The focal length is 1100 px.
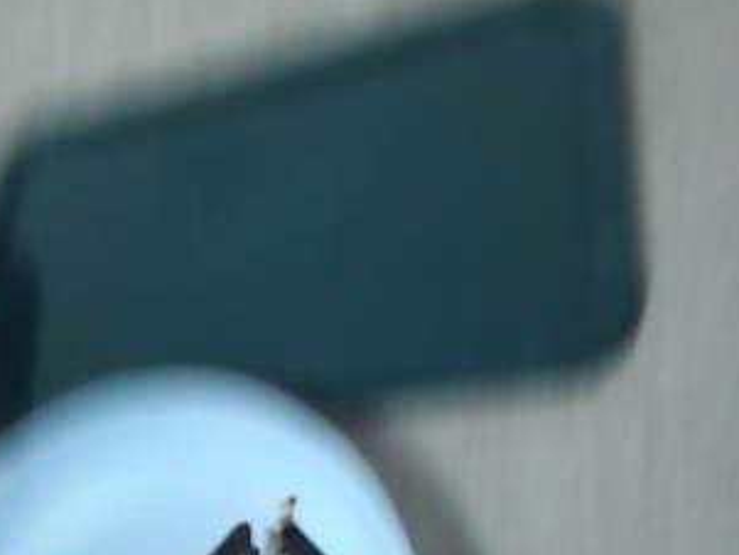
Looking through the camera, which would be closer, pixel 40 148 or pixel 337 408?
pixel 337 408

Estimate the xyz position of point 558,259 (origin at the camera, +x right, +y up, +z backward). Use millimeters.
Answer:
(57, 5, -342)

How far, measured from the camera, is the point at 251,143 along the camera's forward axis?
419mm

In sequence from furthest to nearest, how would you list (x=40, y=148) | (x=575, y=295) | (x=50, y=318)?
1. (x=40, y=148)
2. (x=50, y=318)
3. (x=575, y=295)

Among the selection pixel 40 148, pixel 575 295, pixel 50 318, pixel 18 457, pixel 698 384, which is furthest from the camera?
pixel 40 148

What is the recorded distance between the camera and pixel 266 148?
41.5 centimetres

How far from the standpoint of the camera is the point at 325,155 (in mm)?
400

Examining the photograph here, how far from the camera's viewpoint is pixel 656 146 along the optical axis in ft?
1.163

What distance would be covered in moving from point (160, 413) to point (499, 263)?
0.120 metres

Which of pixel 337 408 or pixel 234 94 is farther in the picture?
pixel 234 94

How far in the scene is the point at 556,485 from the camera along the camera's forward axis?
31.1 cm

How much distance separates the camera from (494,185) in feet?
1.198

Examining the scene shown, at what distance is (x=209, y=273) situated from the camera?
0.394 m

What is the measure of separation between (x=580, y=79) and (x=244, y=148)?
0.126 m

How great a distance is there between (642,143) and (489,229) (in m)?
0.053

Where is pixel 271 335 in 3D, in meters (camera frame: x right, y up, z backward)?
(-0.033, -0.019, -0.368)

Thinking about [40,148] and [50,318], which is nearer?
[50,318]

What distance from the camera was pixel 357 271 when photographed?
0.368m

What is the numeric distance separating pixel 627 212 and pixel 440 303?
0.061 m

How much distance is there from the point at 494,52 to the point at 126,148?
0.507 ft

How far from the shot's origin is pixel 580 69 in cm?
37.6

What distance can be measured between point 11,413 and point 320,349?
0.127 meters

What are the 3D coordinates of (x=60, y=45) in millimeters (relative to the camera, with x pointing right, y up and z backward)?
(-144, 109, -513)
